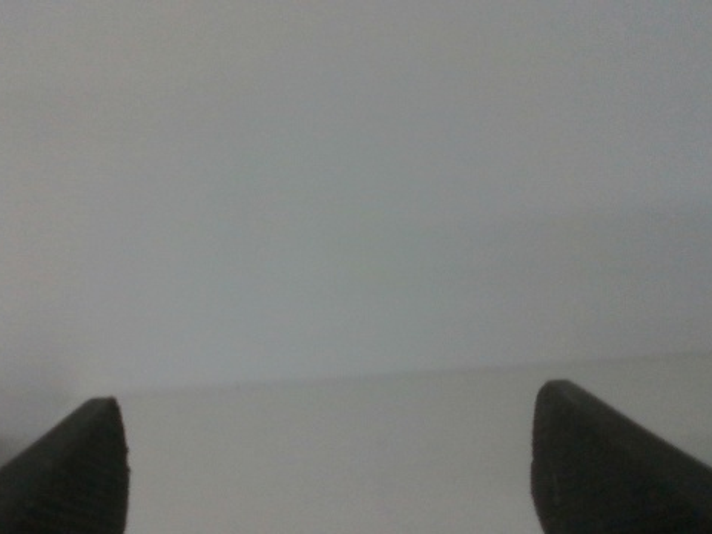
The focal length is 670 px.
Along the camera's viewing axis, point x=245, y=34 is 56 cm out.
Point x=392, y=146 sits 60 cm from the camera.
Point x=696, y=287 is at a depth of 69 cm.
